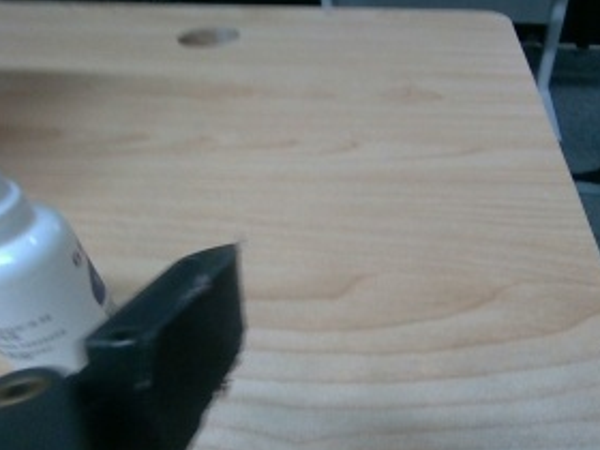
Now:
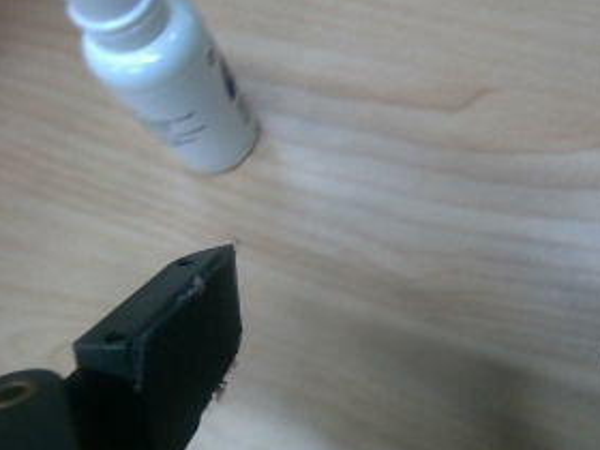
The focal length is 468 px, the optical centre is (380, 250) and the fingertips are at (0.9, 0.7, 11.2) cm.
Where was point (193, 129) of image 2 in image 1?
[49, 336]
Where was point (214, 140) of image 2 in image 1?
[74, 350]
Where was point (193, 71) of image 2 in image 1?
[53, 272]
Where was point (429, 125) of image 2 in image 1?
[312, 313]
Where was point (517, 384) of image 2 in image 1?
out of view
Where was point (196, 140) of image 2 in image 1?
[50, 349]
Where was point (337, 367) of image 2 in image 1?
out of view
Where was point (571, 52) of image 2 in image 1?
[428, 239]
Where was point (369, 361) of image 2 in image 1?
out of view
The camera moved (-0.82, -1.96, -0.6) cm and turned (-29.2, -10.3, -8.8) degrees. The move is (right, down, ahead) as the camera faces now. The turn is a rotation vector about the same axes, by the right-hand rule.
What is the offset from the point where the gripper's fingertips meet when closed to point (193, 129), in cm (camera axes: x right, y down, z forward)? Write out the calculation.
In image 1: (49, 336)
Lens distortion: small
Without the rotation = (49, 336) rotated by (29.2, 10.3, 8.8) degrees = (156, 50)
Parallax in y = 50 - 129 = -79 px
Pixels from centre = 50 - 250 = -200 px
Depth = (focal length × move down - pixels from centre × move ahead) / parallax = (468 × (-1.96) - (-200) × (-0.6)) / (-79) = (-917.28 - 120) / (-79) = -1037.28 / (-79) = 13.1 cm
Right of the camera = (x - centre x) × depth / focal length = (193 - 380) × 13.1 / 468 = -5.2 cm
Down from the camera = (y - centre y) × depth / focal length = (129 - 250) × 13.1 / 468 = -3.4 cm
From the fingertips = (right, down, depth) - fingertips = (-5.2, -3.4, 13.1) - (0.9, 0.7, 11.2) = (-6.1, -4.1, 1.9) cm
Between the fingers? no
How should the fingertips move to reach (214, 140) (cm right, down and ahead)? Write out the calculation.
In image 1: (74, 350)
Lens distortion: small
Without the rotation = (74, 350) rotated by (29.2, 10.3, 8.8) degrees = (180, 67)
Parallax in y = 67 - 140 = -73 px
Pixels from centre = 67 - 250 = -183 px
Depth = (focal length × move down - pixels from centre × move ahead) / parallax = (468 × (-1.96) - (-183) × (-0.6)) / (-73) = (-917.28 - 109.8) / (-73) = -1027.08 / (-73) = 14.1 cm
Right of the camera = (x - centre x) × depth / focal length = (214 - 380) × 14.1 / 468 = -5.0 cm
Down from the camera = (y - centre y) × depth / focal length = (140 - 250) × 14.1 / 468 = -3.3 cm
From the fingertips = (right, down, depth) - fingertips = (-5.0, -3.3, 14.1) - (0.9, 0.7, 11.2) = (-5.9, -4.0, 2.9) cm
Between the fingers? no
